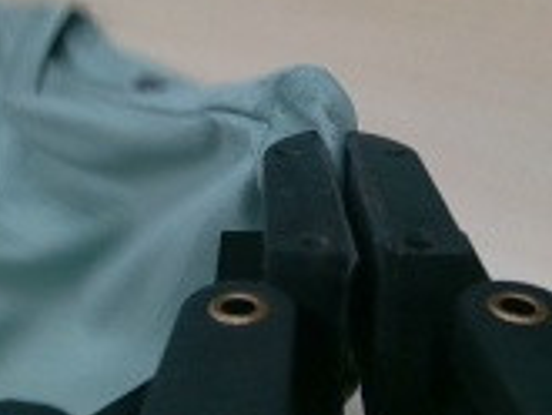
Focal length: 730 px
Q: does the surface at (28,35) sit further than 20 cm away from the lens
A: yes
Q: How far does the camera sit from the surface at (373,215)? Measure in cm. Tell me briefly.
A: In camera coordinates, the surface at (373,215) has a depth of 8.6 cm.
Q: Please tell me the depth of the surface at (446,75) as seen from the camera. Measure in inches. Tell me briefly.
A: Along the camera's viewing axis, the surface at (446,75) is 10.7 in out.
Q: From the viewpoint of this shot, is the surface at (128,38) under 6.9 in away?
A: no
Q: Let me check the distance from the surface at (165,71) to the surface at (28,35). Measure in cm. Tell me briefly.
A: The straight-line distance between the surface at (165,71) and the surface at (28,35) is 6.1 cm.
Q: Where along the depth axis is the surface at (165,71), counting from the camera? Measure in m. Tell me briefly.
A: Relative to the camera, the surface at (165,71) sits at a depth of 0.303 m.
